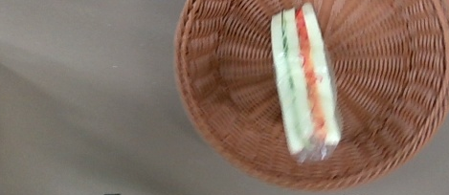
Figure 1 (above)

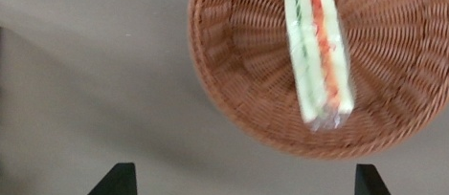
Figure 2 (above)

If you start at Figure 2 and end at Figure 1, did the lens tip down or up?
up

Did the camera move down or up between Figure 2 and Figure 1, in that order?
up

